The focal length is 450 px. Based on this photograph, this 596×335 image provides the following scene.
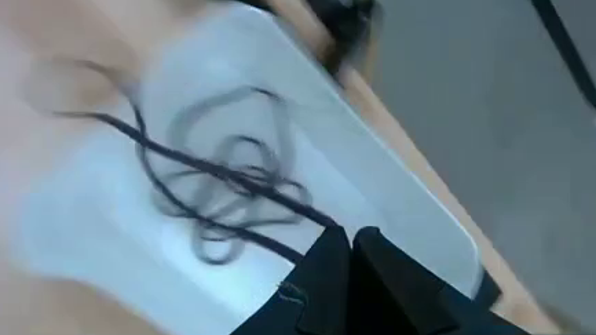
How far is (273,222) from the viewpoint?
0.28m

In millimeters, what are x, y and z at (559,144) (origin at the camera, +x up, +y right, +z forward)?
(83, 931, 1554)

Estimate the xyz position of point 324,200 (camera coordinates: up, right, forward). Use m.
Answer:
(-0.021, 0.017, 0.289)

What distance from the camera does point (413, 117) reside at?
1339 mm

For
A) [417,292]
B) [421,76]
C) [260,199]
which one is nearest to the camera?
[417,292]

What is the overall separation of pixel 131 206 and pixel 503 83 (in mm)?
1453

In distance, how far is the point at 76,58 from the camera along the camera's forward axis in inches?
9.45

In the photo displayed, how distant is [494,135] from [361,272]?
1.51 metres

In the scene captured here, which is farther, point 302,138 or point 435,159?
point 435,159

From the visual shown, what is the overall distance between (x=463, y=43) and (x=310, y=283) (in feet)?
4.81

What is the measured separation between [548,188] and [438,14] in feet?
2.42

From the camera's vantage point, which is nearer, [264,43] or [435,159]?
[264,43]

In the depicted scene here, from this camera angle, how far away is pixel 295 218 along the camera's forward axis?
0.28 metres

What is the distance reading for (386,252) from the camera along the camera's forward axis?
88mm

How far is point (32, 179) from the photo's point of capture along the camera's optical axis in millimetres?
237

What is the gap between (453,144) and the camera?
1.40 metres

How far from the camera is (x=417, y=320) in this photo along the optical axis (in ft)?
0.21

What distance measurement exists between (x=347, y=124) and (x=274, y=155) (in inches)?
2.25

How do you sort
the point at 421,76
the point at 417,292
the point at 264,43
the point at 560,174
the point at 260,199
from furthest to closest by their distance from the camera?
the point at 560,174, the point at 421,76, the point at 260,199, the point at 264,43, the point at 417,292

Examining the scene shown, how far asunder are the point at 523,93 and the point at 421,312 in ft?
5.33

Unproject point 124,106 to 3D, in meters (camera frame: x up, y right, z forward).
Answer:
(0.033, -0.095, 0.249)

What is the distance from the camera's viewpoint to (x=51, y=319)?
0.24 meters

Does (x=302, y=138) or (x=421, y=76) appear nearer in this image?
(x=302, y=138)
